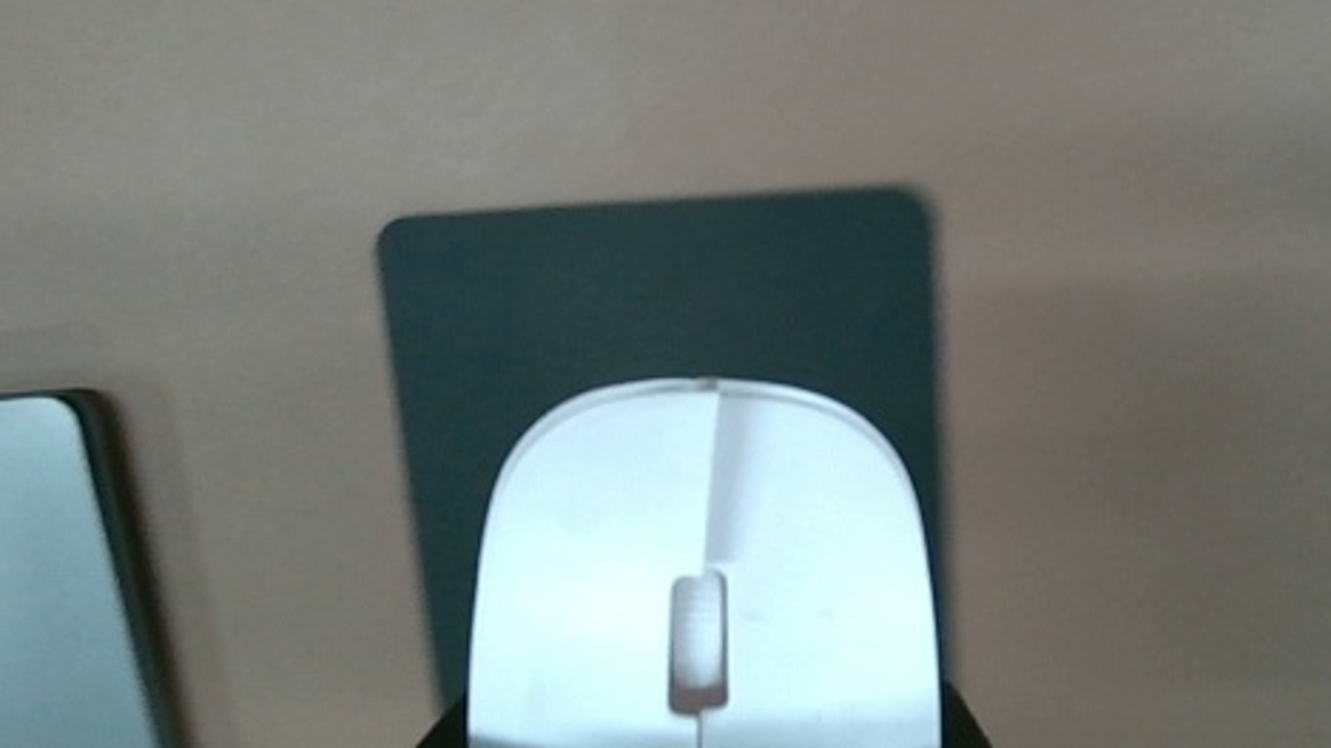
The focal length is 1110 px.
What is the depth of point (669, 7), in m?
0.305
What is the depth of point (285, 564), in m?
0.351
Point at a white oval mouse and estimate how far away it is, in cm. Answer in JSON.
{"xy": [706, 632], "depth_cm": 12.6}
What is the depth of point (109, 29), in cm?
32.4
